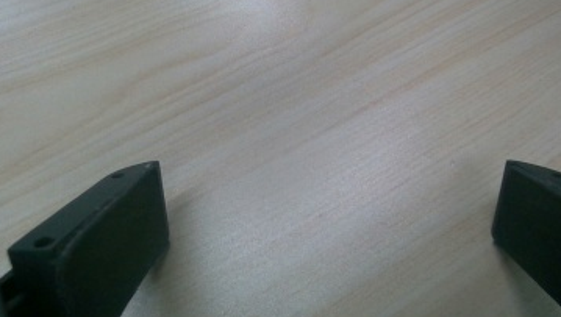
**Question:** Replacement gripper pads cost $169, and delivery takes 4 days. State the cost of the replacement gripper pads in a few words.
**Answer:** $169

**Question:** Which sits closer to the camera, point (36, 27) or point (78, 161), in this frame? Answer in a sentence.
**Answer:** Between point (36, 27) and point (78, 161), the one closer to the camera is point (78, 161).

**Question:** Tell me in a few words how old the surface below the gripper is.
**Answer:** Can't tell from the photo

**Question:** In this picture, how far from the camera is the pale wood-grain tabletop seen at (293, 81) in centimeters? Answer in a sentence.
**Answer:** The distance from the camera to the pale wood-grain tabletop seen at (293, 81) comes out to 12.5 cm.

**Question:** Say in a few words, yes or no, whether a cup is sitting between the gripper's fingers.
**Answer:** No, there's no cup

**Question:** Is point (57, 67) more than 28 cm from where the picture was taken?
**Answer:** no

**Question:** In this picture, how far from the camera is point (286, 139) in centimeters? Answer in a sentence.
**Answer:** Point (286, 139) appears at a camera distance of 11.5 cm.

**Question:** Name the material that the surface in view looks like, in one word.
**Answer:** Wood

